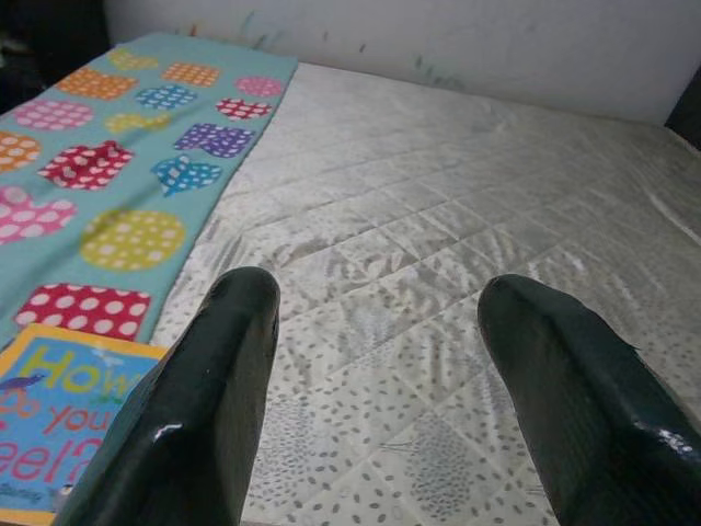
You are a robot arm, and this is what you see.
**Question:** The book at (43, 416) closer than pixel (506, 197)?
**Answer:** yes

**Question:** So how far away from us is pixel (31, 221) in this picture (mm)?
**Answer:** 616 mm

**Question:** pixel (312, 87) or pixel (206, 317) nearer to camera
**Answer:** pixel (206, 317)

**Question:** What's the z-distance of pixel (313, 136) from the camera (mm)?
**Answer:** 986 mm

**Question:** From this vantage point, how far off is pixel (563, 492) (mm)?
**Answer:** 72 mm

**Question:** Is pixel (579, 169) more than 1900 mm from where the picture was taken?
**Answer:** no

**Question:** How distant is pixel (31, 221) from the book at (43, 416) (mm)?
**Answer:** 333 mm

